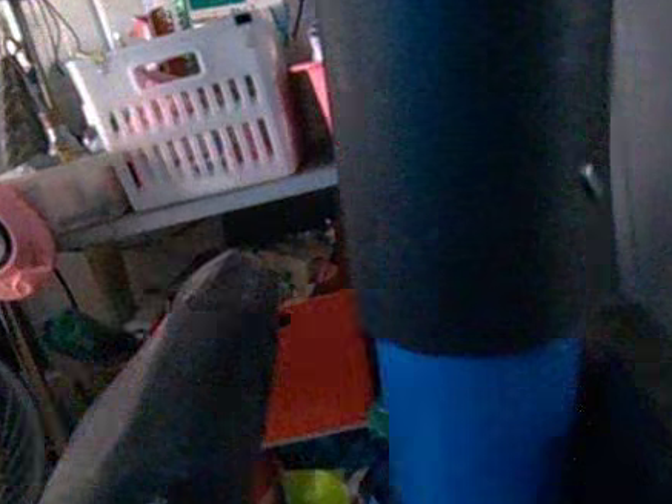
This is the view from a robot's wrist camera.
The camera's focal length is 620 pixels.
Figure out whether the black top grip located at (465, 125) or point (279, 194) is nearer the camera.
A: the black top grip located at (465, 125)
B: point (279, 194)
A: the black top grip located at (465, 125)
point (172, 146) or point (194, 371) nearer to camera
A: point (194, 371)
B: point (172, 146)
A: point (194, 371)
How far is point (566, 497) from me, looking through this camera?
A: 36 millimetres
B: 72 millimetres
B: 72 millimetres
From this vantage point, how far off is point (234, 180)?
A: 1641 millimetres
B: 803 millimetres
B: 803 millimetres
